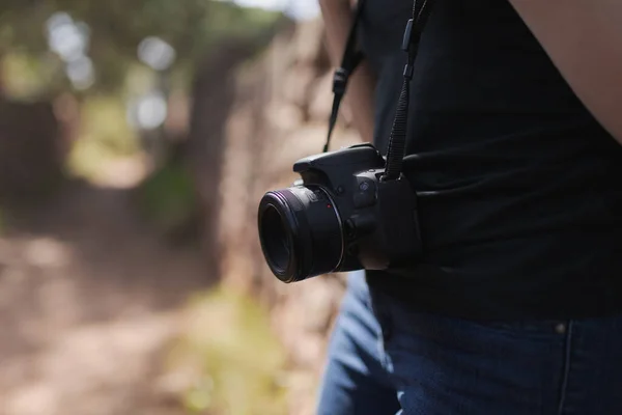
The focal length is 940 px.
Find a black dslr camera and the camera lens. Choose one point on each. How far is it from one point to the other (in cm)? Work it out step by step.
Black dslr camera: at (339, 217), depth ≈ 75.9 cm
Camera lens: at (300, 232), depth ≈ 75.1 cm
Difference across the image ≈ 3.4 cm
Depth difference = 75.9 - 75.1 = 0.8 cm
Total distance = √(difference across the image² + depth difference²) = √(3.4² + 0.8²) = 3.5 cm
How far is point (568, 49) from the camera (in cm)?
68.6
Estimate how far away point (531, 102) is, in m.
0.73
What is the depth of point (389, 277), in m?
0.77
